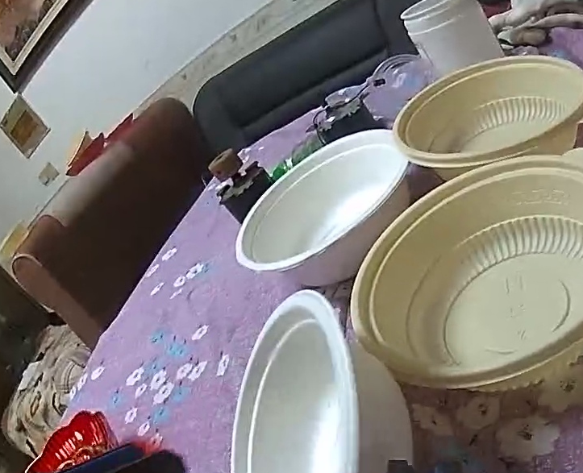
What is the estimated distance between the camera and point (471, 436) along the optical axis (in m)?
0.200

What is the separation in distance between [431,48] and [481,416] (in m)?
0.413

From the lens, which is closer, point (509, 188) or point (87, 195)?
point (509, 188)

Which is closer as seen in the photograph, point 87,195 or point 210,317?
point 210,317

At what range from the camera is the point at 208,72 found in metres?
2.037

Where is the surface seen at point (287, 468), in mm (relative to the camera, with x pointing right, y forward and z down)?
(-5, 196, 98)

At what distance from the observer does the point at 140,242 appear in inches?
68.61

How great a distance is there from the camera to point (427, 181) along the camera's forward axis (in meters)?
0.366

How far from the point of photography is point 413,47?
142.6cm

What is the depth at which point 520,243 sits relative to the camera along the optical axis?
0.861ft

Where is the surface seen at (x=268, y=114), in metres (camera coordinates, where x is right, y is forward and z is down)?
(-0.095, 1.759, -0.439)

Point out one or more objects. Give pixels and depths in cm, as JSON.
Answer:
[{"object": "beige ribbed bowl", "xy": [503, 281], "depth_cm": 25.7}, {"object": "white foam bowl", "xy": [301, 434], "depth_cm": 20.0}]

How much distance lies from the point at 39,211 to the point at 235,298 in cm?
290.3

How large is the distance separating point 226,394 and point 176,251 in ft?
1.248

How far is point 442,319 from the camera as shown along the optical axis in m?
0.263

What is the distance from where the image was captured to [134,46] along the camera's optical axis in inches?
80.75

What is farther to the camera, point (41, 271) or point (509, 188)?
point (41, 271)

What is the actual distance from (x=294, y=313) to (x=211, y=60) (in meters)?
1.993
